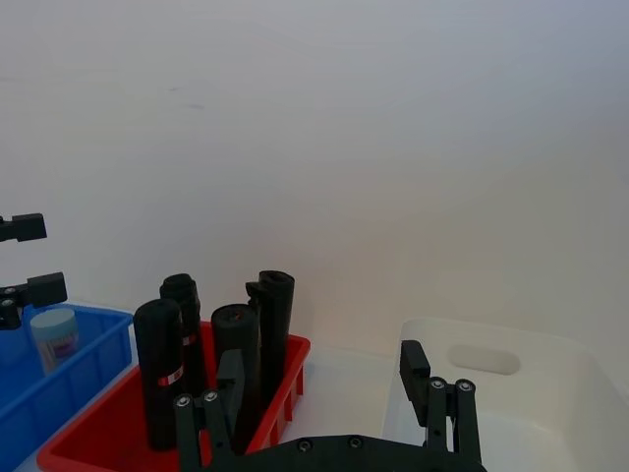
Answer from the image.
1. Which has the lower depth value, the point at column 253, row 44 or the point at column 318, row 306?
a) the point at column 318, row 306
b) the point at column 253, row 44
b
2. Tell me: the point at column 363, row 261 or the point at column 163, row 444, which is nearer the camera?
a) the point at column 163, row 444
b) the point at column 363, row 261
a
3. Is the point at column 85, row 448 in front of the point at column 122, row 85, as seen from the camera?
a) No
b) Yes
b
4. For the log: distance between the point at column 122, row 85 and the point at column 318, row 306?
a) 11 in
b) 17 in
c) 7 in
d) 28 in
b
